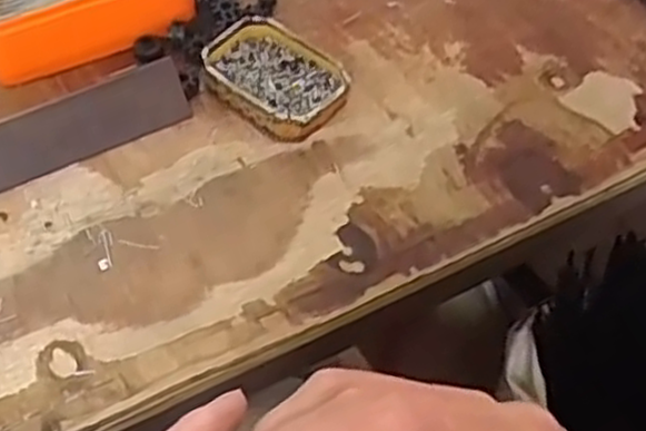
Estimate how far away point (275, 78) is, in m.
0.51
